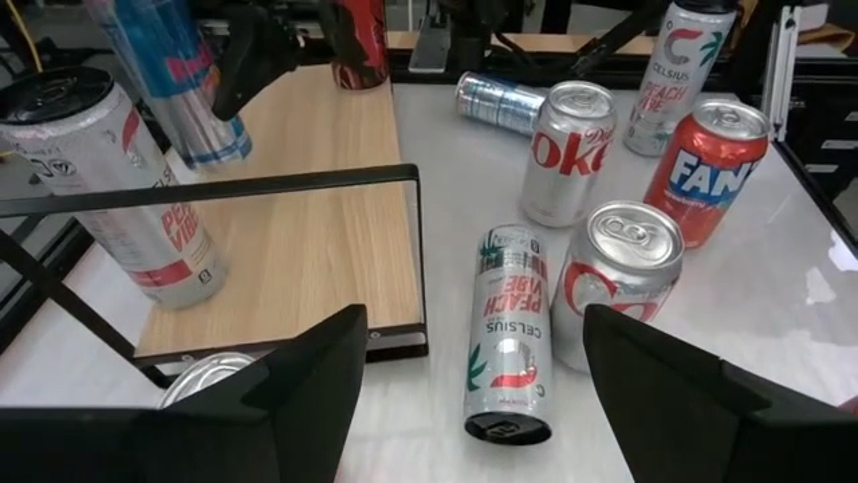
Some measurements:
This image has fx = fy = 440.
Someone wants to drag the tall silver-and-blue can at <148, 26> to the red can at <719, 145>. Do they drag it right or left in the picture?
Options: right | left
right
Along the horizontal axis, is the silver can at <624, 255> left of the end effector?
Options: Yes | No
No
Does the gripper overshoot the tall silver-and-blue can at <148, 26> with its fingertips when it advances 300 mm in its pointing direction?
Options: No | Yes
Yes
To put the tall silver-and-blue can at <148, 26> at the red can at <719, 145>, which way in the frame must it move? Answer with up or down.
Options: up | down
down
